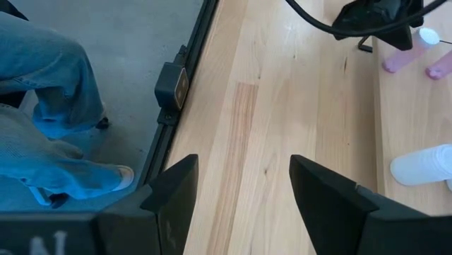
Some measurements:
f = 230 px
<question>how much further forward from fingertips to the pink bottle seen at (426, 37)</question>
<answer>Approx. 198 millimeters.</answer>
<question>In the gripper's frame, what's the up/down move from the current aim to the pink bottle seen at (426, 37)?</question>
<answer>61 millimeters up.</answer>
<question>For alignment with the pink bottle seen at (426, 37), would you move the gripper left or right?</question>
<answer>Right.</answer>
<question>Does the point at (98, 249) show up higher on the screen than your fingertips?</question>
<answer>No.</answer>
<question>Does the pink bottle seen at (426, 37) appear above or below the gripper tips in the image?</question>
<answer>Above.</answer>
